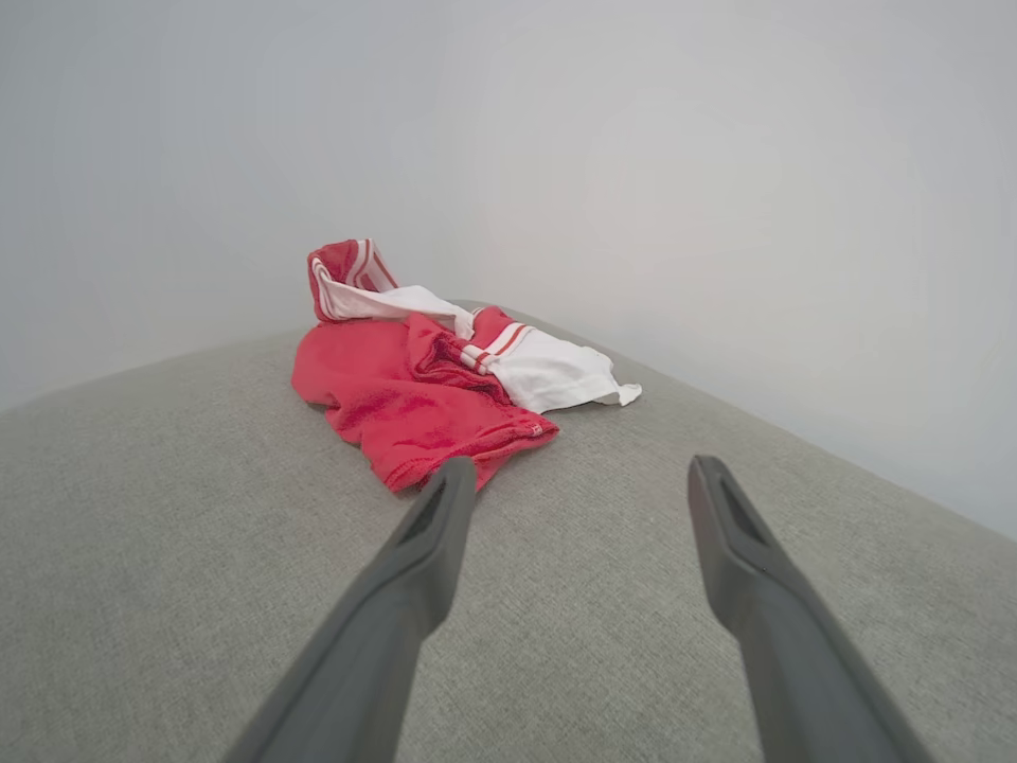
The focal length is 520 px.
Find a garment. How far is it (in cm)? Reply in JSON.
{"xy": [420, 409], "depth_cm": 31.2}
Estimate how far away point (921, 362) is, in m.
0.431
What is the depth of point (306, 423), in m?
0.358
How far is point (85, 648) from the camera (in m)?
0.224
